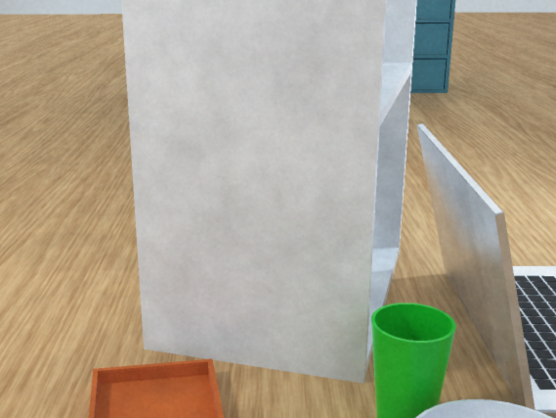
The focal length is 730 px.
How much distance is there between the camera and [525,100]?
216.4 cm

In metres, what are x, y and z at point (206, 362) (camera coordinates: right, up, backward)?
(-0.074, -0.159, -0.749)

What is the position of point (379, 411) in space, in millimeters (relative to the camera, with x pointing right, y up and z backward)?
(93, -185, -666)

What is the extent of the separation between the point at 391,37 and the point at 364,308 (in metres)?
0.410

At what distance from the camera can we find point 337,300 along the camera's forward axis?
72.5cm

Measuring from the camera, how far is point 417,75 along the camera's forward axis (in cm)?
224.4

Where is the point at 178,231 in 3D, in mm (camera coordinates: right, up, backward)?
(-103, -23, -747)

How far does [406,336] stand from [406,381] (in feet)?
0.207

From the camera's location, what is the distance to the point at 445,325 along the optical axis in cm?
65.9

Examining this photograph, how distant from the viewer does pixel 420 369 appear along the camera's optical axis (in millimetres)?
624

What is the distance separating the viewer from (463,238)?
0.798 metres

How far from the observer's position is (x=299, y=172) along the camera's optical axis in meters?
0.692

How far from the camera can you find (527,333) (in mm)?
825

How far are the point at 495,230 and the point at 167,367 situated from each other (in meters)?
0.351

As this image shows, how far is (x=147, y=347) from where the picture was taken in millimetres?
805
